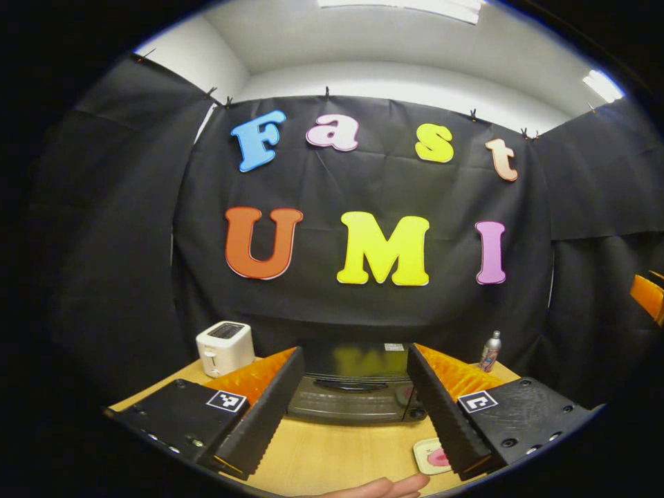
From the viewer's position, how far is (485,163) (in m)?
0.737

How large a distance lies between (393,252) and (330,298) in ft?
0.936

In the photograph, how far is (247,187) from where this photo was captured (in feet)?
2.619

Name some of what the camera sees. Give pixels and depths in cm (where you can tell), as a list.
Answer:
- black electric oven [349,395]
- white toaster [224,347]: 46.5 cm
- wooden table [334,458]
- white square plate [431,456]

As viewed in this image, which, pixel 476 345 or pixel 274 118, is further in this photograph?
pixel 274 118

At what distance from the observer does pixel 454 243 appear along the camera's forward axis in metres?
0.724

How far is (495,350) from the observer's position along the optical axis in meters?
0.470

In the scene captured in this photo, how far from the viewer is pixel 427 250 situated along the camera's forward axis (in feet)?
2.430

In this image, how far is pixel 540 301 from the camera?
0.634 metres

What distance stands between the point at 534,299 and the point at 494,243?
380mm

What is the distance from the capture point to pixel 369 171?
79.7 cm

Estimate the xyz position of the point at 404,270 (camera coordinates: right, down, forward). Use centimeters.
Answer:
(25.2, 8.4, 74.1)

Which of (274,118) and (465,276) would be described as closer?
(465,276)

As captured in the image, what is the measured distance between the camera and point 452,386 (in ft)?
0.242

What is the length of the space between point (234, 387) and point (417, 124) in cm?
110.2

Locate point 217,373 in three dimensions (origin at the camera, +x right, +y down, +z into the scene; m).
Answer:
(-0.322, 0.369, 0.447)

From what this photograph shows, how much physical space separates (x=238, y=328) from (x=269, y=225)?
0.416 metres
